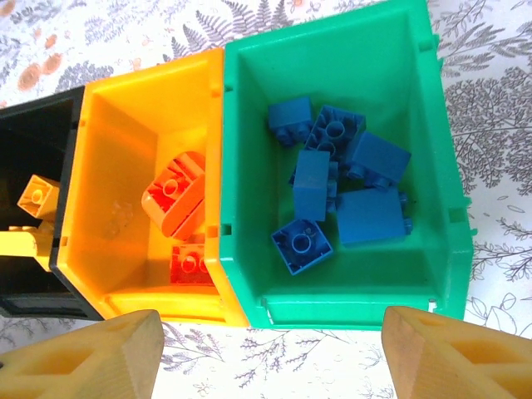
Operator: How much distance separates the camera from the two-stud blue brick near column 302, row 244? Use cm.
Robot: It's about 21.8 cm away.
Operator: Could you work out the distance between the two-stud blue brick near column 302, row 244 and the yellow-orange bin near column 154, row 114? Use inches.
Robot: Approximately 6.6 in.
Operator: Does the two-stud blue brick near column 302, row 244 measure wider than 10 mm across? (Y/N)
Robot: Y
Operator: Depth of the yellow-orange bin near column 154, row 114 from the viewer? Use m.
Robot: Somewhere near 0.275 m.
